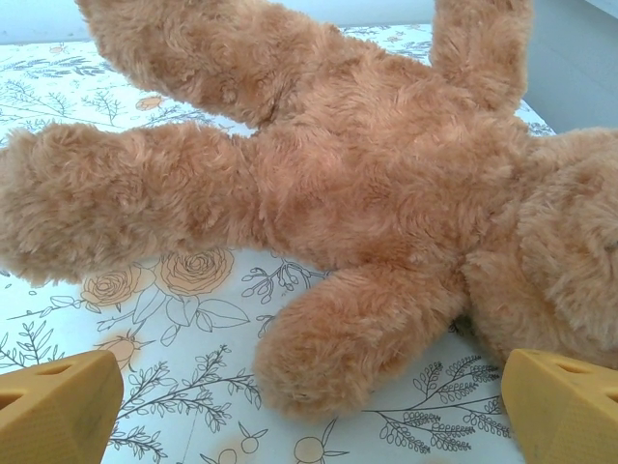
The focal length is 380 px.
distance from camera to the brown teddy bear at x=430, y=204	137 mm
